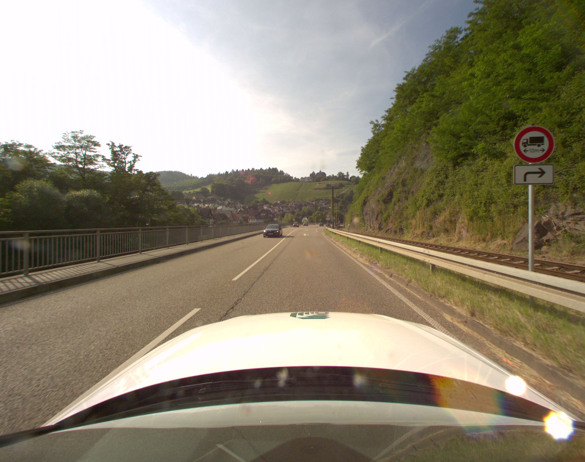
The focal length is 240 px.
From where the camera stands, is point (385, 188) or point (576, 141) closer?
point (576, 141)

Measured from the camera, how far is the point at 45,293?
6126mm

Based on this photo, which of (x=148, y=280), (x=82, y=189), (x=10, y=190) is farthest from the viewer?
(x=82, y=189)

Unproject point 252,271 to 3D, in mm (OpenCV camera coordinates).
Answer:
(-1263, 1279, 7784)

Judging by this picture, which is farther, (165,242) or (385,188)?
(385,188)

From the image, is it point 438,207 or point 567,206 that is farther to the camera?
point 438,207

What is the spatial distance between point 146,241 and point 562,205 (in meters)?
19.1

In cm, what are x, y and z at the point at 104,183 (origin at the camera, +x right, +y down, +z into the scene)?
(-3309, -828, 4404)

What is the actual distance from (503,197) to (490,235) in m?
2.30

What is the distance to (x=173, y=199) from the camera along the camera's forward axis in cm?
6270

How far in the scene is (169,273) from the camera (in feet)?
26.4

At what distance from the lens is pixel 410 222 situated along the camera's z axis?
2496 cm

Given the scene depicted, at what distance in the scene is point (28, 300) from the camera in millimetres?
5465

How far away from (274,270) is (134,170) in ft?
191

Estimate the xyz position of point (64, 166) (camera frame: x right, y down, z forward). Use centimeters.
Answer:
(-4095, -1163, 4518)

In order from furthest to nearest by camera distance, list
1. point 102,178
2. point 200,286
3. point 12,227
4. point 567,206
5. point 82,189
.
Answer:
1. point 102,178
2. point 82,189
3. point 12,227
4. point 567,206
5. point 200,286

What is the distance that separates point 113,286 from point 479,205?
19.2 metres

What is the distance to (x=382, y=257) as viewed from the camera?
7.69 meters

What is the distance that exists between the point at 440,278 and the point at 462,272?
602mm

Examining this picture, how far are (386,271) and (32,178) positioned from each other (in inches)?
2003

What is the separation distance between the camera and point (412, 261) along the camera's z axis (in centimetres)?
703

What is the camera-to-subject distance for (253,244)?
60.1 feet

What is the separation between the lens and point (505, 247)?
1258 cm
